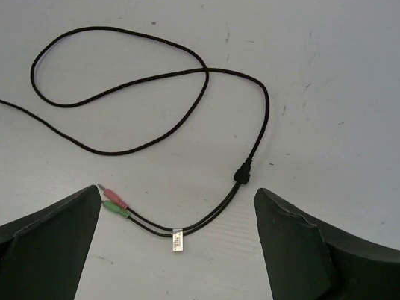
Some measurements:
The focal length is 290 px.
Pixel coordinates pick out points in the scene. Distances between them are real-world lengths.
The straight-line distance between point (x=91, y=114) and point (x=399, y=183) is 36.1 cm.
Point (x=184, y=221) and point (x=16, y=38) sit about 39.9 cm from each other.
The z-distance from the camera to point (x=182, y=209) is 31.5 cm.
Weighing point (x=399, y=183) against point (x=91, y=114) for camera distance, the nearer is point (x=399, y=183).
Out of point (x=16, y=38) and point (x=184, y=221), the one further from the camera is point (x=16, y=38).
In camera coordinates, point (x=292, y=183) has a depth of 31.1 cm.
